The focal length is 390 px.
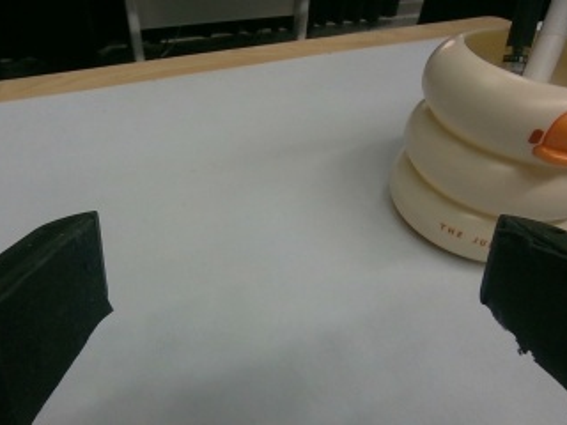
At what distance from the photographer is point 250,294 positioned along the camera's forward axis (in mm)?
193

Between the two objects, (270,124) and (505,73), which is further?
(270,124)

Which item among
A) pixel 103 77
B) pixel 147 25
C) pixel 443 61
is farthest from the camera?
pixel 147 25

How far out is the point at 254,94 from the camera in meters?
0.35

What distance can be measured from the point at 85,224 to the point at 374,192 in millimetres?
210

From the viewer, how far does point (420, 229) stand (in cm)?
22.2

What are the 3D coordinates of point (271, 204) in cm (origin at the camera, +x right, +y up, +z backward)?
(-0.8, 0.5, -24.3)

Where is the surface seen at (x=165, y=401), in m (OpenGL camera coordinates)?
(-0.048, -0.076, -0.152)

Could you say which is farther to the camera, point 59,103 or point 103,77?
point 103,77

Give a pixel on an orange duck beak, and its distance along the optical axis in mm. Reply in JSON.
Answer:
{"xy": [566, 137], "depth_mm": 157}

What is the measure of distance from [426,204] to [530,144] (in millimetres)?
59

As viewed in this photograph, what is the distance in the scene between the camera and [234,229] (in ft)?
0.74

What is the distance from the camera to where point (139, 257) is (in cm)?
20.4

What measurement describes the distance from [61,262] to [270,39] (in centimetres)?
222.4

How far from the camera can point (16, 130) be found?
28.1 cm

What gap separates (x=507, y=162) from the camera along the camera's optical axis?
0.583 feet

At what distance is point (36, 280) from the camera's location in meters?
0.06

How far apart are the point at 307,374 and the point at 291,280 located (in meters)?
0.05
